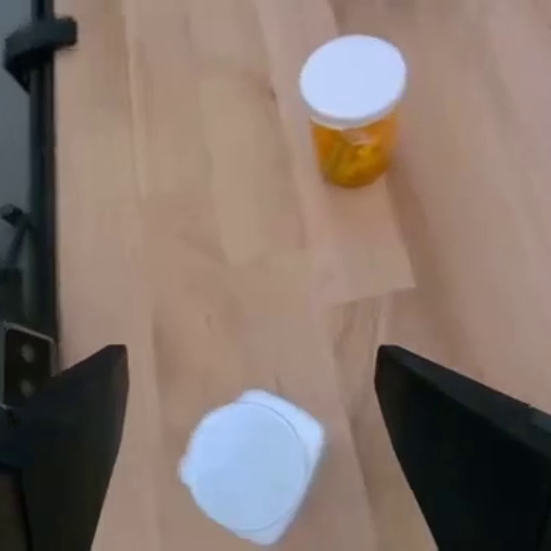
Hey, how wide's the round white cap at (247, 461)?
1.5 in
